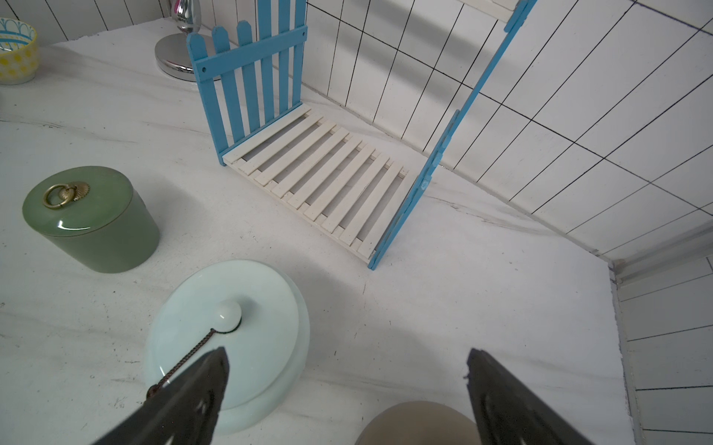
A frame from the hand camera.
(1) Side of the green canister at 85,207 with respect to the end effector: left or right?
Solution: Left, as far as I can tell.
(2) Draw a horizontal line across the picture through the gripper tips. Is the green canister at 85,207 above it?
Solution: Yes.
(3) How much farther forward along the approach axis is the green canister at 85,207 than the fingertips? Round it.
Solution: It's 15 cm.
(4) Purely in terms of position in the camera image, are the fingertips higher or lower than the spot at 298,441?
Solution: The fingertips are higher in the camera image.
